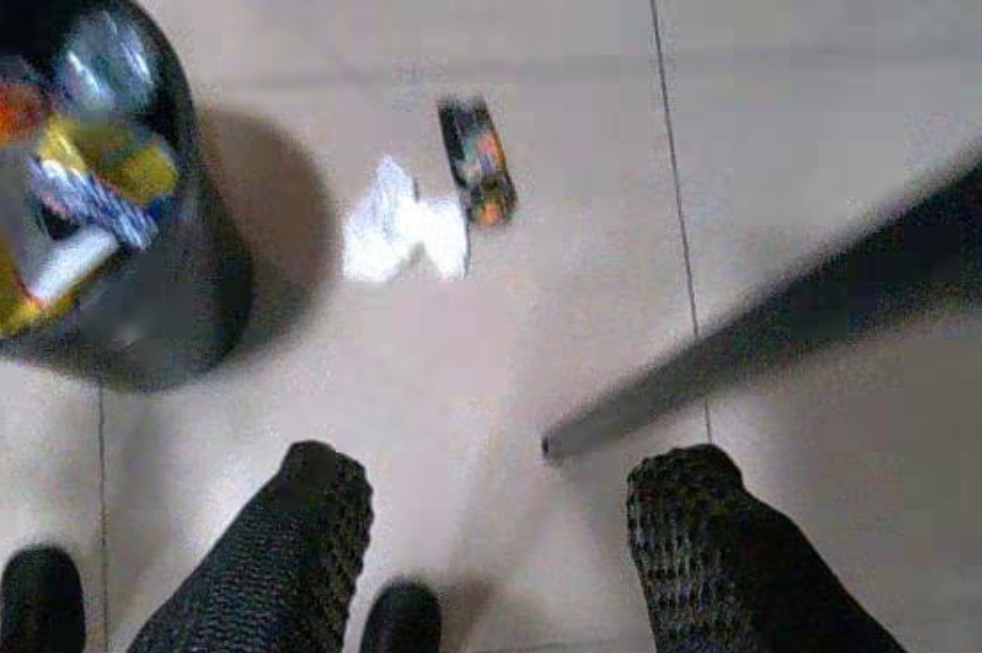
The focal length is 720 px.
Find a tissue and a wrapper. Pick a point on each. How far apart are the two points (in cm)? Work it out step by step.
Tissue: at (400, 229), depth: about 63.4 cm
Wrapper: at (480, 162), depth: about 63.3 cm
Gap in the image plane: about 9.3 cm
Depth gap = 63.4 - 63.3 = 0.1 cm
Distance = sqrt(gap in the image plane^2 + depth gap^2) = sqrt(9.3^2 + 0.1^2) = 9.3 cm
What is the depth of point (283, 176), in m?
0.639
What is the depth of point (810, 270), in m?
0.152
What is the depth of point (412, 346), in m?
0.627
